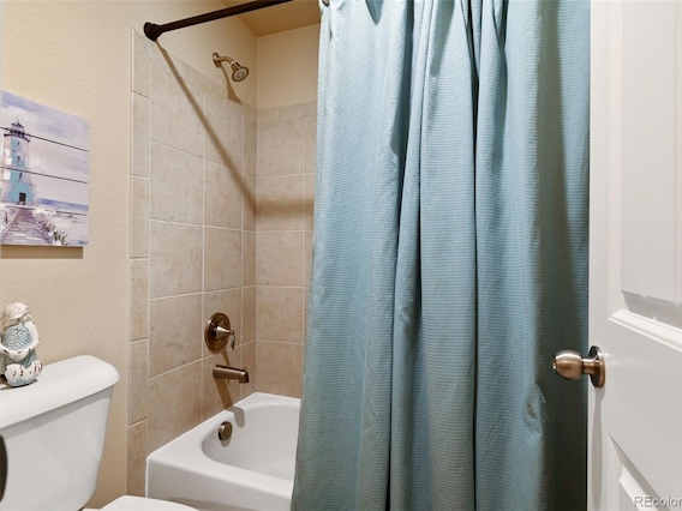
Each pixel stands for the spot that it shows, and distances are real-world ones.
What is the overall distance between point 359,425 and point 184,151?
1142mm

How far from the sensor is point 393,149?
102cm

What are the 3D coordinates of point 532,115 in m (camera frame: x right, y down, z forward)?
(0.42, -0.31, 0.88)

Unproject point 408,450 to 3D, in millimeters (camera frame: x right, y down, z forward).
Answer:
(167, 485, 974)

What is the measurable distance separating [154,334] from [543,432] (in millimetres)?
1191

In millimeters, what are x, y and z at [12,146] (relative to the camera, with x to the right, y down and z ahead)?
(-766, -253, 877)

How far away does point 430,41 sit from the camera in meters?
0.99

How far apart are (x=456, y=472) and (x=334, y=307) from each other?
484 millimetres

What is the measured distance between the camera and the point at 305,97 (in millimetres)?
1897

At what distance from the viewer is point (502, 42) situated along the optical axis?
3.22ft

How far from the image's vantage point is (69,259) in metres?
1.03

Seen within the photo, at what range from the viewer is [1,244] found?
0.87m

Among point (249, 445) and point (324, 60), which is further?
point (249, 445)

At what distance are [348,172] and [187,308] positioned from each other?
0.85 meters

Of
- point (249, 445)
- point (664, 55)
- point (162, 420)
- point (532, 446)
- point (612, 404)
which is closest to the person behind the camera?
point (664, 55)

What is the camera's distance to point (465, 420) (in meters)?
0.90

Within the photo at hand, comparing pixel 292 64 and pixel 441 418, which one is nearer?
pixel 441 418

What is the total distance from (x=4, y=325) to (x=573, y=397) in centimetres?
130

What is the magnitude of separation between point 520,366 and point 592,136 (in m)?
0.53

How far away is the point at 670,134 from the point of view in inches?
15.9

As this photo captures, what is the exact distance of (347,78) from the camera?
1.10 m

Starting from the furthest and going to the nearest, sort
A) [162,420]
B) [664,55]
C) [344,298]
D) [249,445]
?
[249,445], [162,420], [344,298], [664,55]

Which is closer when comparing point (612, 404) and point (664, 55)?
point (664, 55)
